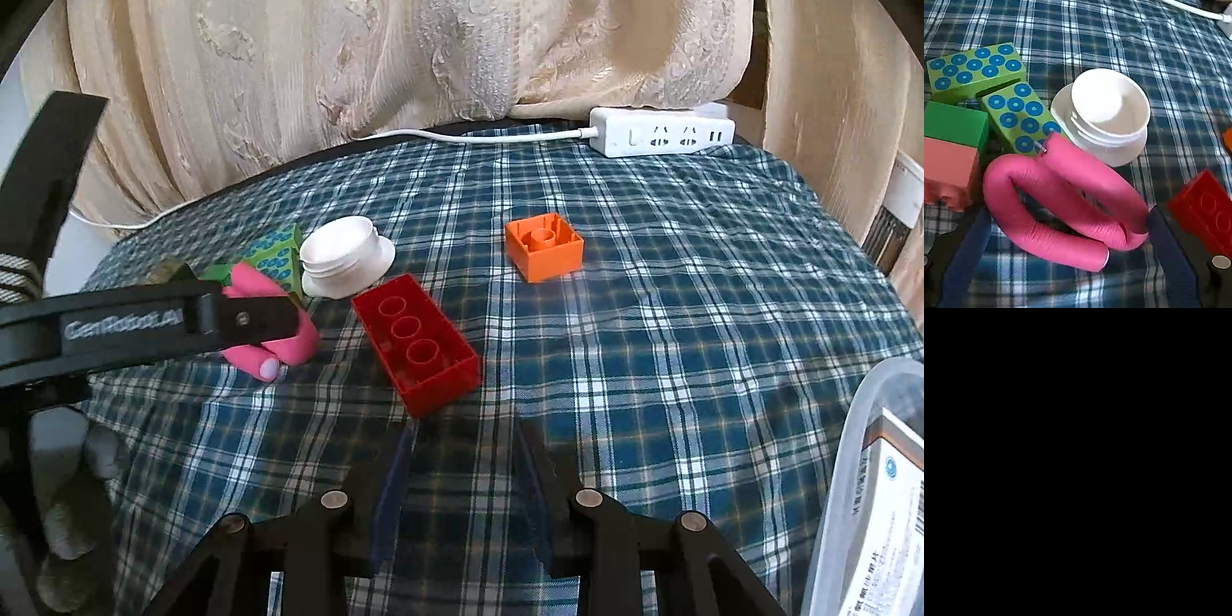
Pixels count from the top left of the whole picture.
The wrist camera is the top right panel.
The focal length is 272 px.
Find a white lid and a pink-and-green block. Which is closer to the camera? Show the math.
White lid: at (1107, 118), depth ≈ 15.0 cm
Pink-and-green block: at (947, 154), depth ≈ 10.9 cm
Comparison: 10.9 < 15.0
Closer to the camera: pink-and-green block
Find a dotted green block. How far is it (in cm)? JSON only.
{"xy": [1024, 118], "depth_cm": 14.5}
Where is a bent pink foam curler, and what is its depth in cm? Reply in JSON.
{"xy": [1063, 211], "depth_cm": 11.3}
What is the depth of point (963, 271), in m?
0.078
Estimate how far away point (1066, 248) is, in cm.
11.2
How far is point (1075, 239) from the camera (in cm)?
11.6
